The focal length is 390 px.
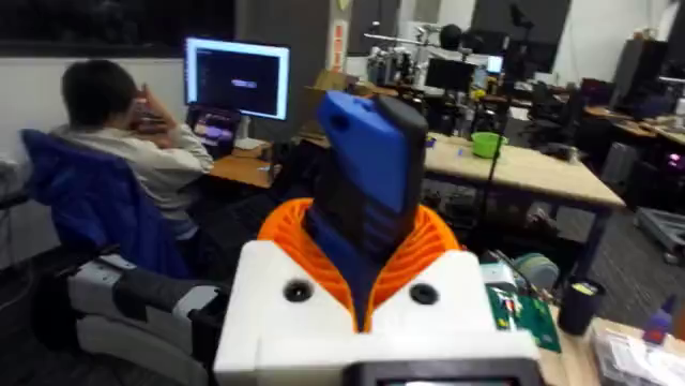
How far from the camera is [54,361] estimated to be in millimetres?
1645

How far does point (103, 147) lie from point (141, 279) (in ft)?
3.628

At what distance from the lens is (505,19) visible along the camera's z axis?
5.436m

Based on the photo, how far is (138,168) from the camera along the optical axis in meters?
1.420

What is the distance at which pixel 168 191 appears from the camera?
1.545 meters

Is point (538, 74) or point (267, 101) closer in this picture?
point (267, 101)

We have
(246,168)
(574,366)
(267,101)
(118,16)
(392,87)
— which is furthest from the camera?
(392,87)

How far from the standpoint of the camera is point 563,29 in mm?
5667

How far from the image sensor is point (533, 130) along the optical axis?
5796mm

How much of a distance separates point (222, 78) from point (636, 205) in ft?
14.271

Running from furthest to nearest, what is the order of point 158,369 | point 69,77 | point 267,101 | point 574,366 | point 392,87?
1. point 392,87
2. point 267,101
3. point 69,77
4. point 574,366
5. point 158,369

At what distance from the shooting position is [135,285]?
1.536 ft

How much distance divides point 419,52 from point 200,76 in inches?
160.74

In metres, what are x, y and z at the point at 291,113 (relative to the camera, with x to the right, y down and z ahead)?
(-0.332, -0.444, 2.342)

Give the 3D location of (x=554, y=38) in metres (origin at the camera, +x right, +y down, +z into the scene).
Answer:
(3.009, -2.162, 5.663)

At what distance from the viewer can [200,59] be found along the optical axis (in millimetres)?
2044

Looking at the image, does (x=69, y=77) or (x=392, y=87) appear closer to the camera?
(x=69, y=77)

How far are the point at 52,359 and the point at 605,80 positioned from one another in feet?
22.733

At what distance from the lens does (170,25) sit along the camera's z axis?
2613 millimetres

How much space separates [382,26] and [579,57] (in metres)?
2.989

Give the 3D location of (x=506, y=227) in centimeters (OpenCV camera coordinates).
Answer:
(96.2, 24.4, 236.1)

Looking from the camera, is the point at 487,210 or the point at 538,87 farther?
the point at 538,87

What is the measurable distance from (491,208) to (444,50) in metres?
3.523
